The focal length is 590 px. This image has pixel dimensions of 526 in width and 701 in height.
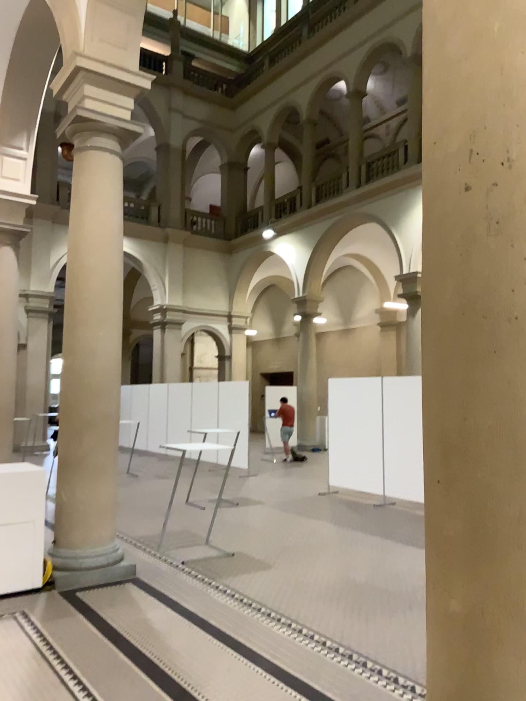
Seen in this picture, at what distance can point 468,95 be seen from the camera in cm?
193

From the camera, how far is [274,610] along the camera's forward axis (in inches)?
168

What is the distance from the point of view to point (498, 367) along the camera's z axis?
5.79ft

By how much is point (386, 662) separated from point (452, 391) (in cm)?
237

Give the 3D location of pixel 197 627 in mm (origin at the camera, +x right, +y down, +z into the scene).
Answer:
(-439, 1932, 3982)

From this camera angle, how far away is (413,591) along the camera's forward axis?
15.3 ft

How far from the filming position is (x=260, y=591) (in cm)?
466

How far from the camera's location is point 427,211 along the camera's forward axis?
6.72 ft

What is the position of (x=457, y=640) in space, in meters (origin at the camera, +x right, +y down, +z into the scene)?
(0.61, 0.93, 1.83)

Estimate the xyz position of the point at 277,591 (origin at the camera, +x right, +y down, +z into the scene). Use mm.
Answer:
(118, 1975, 4652)

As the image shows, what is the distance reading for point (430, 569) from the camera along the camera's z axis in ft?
6.34

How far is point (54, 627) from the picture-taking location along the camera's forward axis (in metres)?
3.93

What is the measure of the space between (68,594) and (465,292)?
402 centimetres

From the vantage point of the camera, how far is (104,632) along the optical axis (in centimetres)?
386

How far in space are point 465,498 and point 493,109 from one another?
1.24 m
